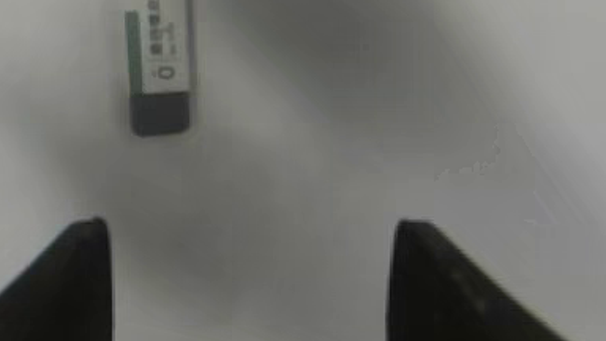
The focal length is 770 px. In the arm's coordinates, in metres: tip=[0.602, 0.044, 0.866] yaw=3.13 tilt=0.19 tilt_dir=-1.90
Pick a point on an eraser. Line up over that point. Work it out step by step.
Eraser: at (152, 2)
Going straight down, the gripper lands at: (229, 135)
Error right in the image ≈ -0.020 m
Error up in the image ≈ 0.035 m
Image right, in the arm's axes = (cos(yaw), sin(yaw)) = (cos(3.13), sin(3.13)) = (-1.000, 0.012)
Image up, in the arm's axes = (-sin(yaw), cos(yaw)) = (-0.012, -1.000)
Move = error right * image right + error up * image up = -0.020 * (-1.000, 0.012) + 0.035 * (-0.012, -1.000) = (0.020, -0.035) m
New position = tip + move = (0.602, 0.044) + (0.020, -0.035) = (0.622, 0.009) m
Length of the move = sqrt(0.020^2 + (-0.035)^2) = 0.040 m
Already lined up (within 0.02 m)? 0.040 >= 0.02, so no
